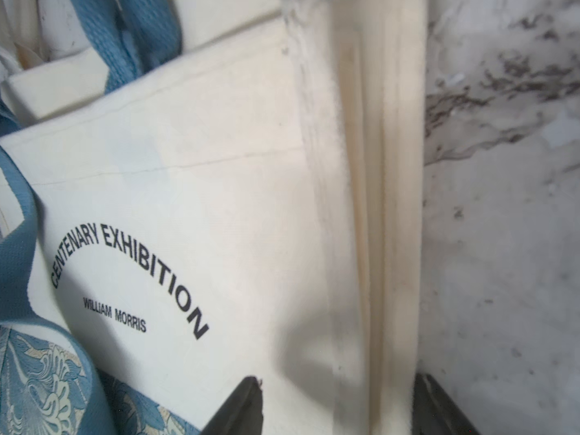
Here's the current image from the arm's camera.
How far do the fingertips need to slide left or right to match up with the canvas bag located at <268, 247> in metres? Return JSON. Use signs: + is right.
Answer: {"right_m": -0.022}
If the hand keeps moving straight where it points, how far until the fingertips are level with the canvas bag located at <268, 247> in metres? Return JSON.
Answer: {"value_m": 0.021}
